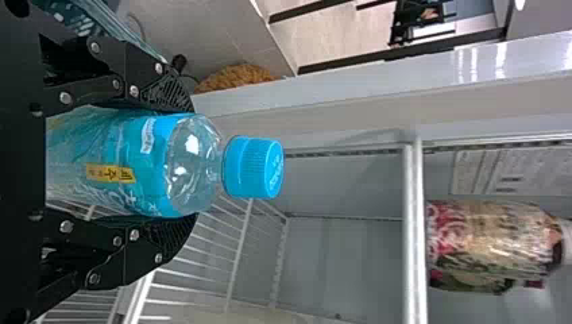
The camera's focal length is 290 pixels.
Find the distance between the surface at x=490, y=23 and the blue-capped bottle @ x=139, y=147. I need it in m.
5.419 m
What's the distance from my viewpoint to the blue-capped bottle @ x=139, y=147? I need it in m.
0.137 m
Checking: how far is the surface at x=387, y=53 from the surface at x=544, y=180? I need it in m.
0.945 m
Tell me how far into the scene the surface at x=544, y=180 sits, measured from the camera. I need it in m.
0.333 m
